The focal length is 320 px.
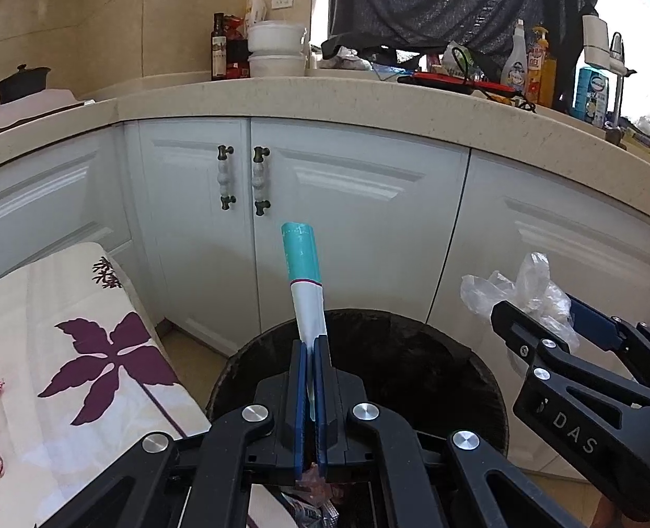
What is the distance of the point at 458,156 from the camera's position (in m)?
0.367

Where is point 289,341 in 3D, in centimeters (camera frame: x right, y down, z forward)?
(-3.8, 8.3, 33.8)

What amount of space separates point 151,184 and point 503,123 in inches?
27.74

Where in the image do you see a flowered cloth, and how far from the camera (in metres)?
(59, 337), 0.195 metres

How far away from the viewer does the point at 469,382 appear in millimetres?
295

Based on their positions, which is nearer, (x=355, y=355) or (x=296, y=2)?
(x=355, y=355)

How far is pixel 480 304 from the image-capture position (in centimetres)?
16.8

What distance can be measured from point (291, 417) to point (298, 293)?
0.062m

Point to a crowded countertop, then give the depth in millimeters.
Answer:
(357, 97), 362 millimeters

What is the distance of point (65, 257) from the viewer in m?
0.299

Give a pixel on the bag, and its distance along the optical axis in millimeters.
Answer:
[519, 290], 154 millimeters

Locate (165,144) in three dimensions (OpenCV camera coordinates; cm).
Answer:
(-33.0, -25.2, 57.8)

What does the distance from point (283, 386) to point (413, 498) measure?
56 millimetres

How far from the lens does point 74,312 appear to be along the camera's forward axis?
22.4 cm

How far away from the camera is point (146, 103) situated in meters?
0.526

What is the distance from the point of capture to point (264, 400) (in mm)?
88

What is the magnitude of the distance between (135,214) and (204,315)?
33.0 centimetres

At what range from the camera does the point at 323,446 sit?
0.074 metres

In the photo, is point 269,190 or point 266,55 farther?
point 266,55

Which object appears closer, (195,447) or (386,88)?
(195,447)

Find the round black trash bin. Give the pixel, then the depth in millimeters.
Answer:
(477, 379), 288 millimeters
